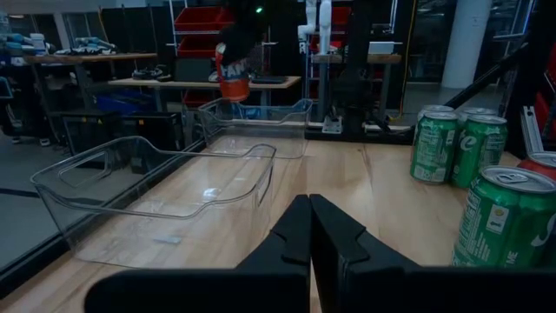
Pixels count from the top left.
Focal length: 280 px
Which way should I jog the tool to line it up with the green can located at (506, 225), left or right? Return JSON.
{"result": "right"}
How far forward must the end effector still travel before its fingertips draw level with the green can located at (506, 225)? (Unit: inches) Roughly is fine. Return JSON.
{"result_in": 4}
